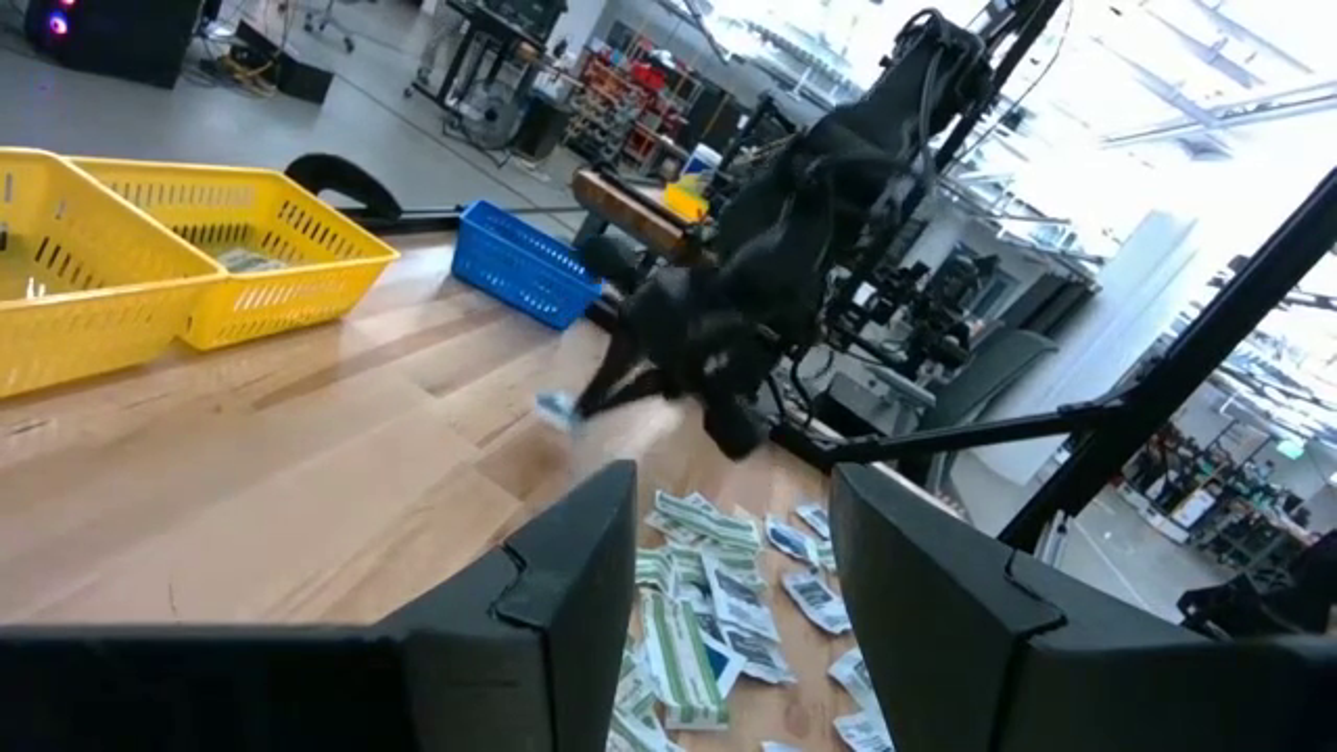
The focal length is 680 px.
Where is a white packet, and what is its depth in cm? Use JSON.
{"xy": [819, 602], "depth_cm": 49.7}
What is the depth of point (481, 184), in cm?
405.8
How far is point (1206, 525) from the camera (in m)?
3.842
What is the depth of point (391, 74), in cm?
444.1
